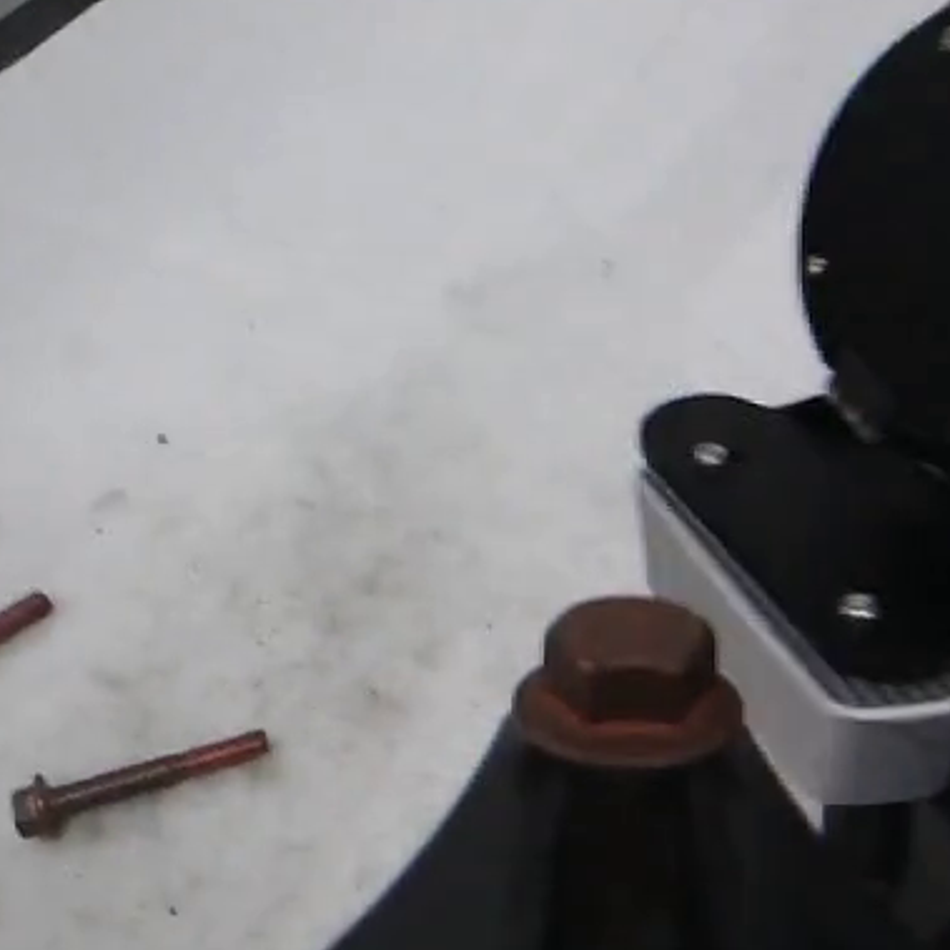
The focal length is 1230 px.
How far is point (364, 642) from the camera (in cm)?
43.0
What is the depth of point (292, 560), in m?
0.451
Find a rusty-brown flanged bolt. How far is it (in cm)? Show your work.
Location: (632, 693)
Edges: (522, 683), (728, 683)
Span in pixels = 728 - 522 = 206 px
Real span: about 1.8 cm
Distance from the camera = focal length * real span / span in pixels = 1230 * 1.8 / 206 = 10.7 cm
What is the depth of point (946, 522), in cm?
20.0
